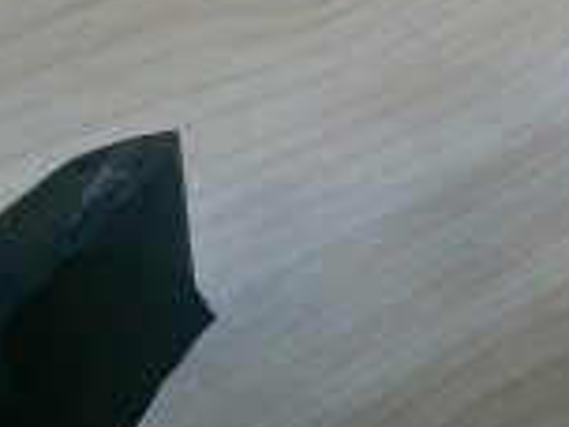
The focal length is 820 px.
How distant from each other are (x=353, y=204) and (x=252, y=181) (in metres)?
0.02

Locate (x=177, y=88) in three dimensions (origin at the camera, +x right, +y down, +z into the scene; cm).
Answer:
(-2.0, -2.4, 16.4)

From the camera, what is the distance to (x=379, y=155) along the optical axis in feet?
0.49

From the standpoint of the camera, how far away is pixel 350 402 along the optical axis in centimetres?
13.3

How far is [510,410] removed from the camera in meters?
0.13

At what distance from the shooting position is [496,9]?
0.510 ft

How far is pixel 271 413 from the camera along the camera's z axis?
136 mm

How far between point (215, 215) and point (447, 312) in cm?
4.5

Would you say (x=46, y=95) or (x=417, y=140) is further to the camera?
(x=46, y=95)

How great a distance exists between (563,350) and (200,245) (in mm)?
65

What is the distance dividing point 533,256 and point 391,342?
0.03 meters

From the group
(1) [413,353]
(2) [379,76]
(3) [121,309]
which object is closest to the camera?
(3) [121,309]

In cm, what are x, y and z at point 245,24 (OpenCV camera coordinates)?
(-0.7, -3.8, 16.6)

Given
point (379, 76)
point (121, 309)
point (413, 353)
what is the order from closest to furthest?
point (121, 309)
point (413, 353)
point (379, 76)

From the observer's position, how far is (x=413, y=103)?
0.15 m

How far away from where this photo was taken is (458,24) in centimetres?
15.6

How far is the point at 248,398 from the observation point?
138 mm

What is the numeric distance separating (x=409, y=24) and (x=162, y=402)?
0.08 m

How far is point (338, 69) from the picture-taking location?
15.8 cm

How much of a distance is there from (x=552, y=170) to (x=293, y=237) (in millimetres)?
48

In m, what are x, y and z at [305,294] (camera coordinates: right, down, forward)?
(0.004, 0.014, 0.142)

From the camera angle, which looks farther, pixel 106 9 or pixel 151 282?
pixel 106 9
